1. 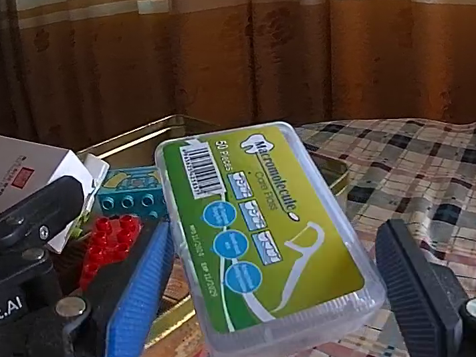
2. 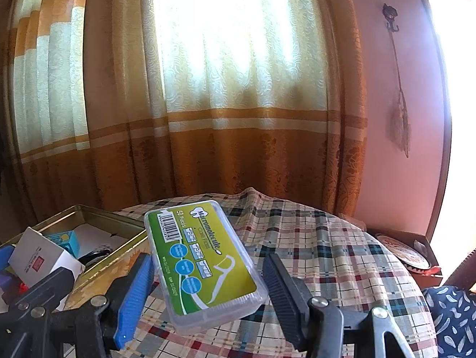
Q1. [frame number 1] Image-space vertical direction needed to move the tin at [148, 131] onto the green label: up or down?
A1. down

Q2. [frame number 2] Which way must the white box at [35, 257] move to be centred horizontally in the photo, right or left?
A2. right

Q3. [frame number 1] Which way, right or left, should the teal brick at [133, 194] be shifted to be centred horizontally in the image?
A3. right

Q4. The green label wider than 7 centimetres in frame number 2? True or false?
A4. False.

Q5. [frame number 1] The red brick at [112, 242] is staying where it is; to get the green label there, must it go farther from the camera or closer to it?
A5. farther

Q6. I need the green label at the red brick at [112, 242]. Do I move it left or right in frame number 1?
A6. left

